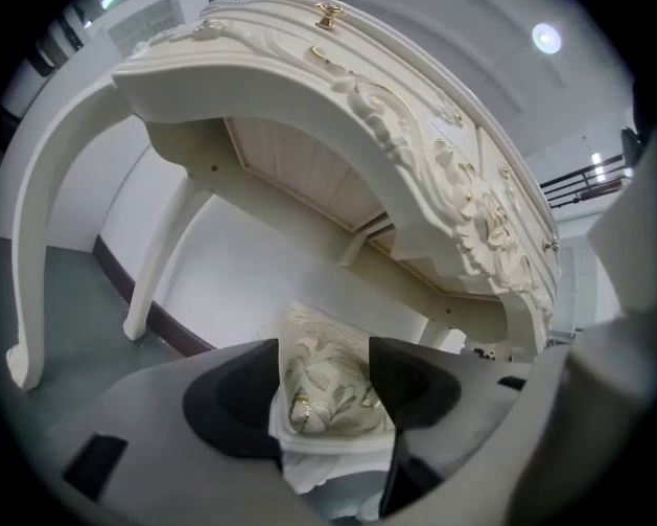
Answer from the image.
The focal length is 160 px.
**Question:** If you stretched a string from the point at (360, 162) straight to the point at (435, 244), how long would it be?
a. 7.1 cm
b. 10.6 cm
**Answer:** a

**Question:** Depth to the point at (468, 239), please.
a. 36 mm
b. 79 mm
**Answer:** b

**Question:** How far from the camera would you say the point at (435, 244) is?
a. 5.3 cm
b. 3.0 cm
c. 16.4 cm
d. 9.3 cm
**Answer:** d

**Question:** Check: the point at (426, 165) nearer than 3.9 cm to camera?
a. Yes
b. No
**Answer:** b

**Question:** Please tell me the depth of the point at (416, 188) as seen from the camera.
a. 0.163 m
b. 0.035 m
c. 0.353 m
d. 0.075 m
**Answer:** d

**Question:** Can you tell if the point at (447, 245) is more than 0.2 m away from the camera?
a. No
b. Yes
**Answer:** a

